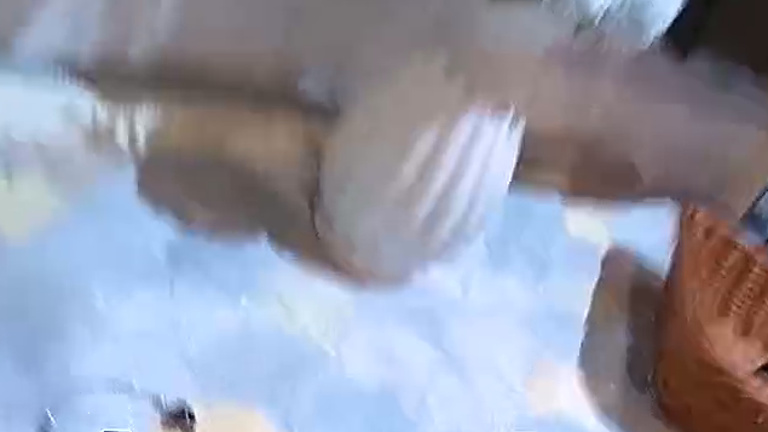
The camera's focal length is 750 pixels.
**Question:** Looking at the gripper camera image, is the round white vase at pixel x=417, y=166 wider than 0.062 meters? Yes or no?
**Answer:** yes

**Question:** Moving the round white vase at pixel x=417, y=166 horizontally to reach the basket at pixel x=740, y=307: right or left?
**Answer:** right

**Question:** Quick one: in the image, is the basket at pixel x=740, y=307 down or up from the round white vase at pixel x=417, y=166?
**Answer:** down

